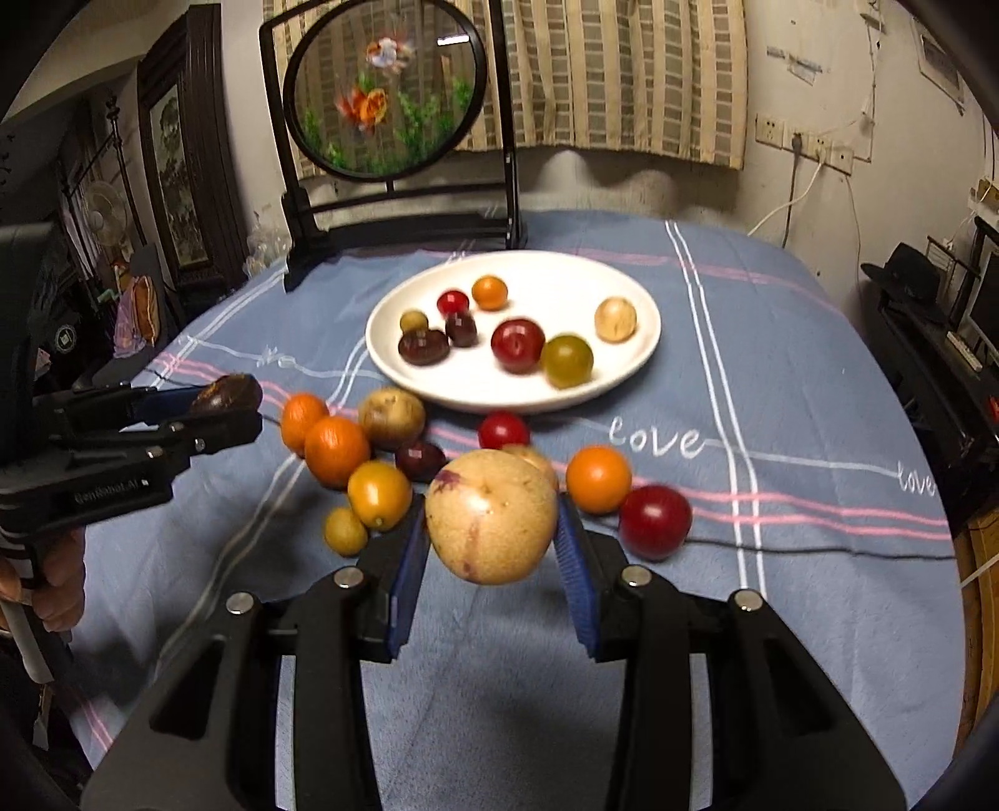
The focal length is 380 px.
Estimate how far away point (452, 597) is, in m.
0.181
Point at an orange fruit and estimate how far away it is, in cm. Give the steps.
Pixel: (598, 474)
Endpoints: (598, 445), (598, 514)
Size in pixels = 514 - 445 = 69 px
Physical size ≈ 3.8 cm
Depth = focal length · physical size / size in pixels = 380 · 3.8 / 69 = 20.9 cm
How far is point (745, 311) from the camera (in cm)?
32.8
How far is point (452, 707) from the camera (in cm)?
13.6
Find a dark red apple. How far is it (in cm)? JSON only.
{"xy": [654, 516], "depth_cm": 16.9}
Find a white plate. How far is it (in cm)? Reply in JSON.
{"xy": [556, 291], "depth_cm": 38.3}
